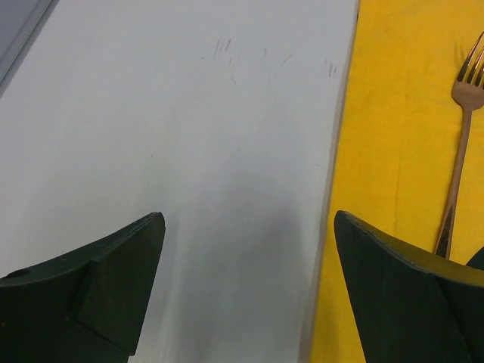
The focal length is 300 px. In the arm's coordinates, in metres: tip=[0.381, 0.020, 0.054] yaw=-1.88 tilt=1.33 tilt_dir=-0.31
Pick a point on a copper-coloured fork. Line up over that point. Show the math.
Copper-coloured fork: at (459, 151)
Going straight down, the gripper lands at: (248, 239)
Gap right in the picture ≈ 0.147 m
Gap up in the picture ≈ 0.060 m
Picture right, in the arm's axes = (cos(yaw), sin(yaw)) = (cos(-1.88), sin(-1.88)) = (-0.304, -0.953)
Picture up, in the arm's axes = (-sin(yaw), cos(yaw)) = (0.953, -0.304)
Move = gap right * picture right + gap up * picture up = 0.147 * (-0.304, -0.953) + 0.060 * (0.953, -0.304) = (0.012, -0.158) m
New position = tip + move = (0.381, 0.020) + (0.012, -0.158) = (0.393, -0.138) m
Length of the move = sqrt(0.012^2 + (-0.158)^2) = 0.158 m
Lined up before moving (within 0.02 m)? 0.158 >= 0.02, so no
